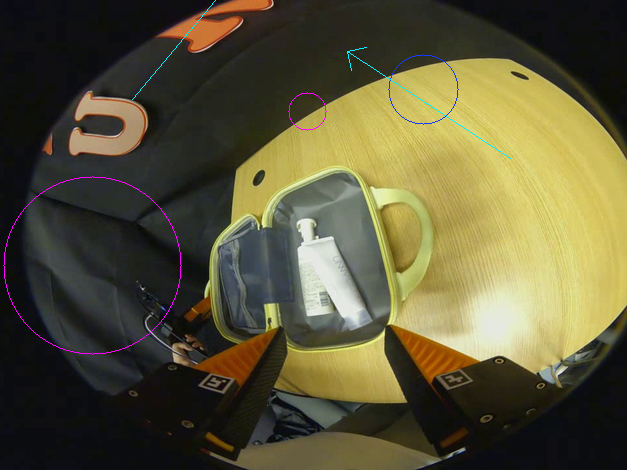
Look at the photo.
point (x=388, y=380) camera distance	23.9 centimetres
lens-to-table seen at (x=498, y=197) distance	21.4 centimetres
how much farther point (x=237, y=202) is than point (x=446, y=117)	35.1 centimetres
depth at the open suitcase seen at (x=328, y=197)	36.4 centimetres
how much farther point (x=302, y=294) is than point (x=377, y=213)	7.6 centimetres
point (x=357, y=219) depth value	32.1 centimetres
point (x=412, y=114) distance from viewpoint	32.5 centimetres
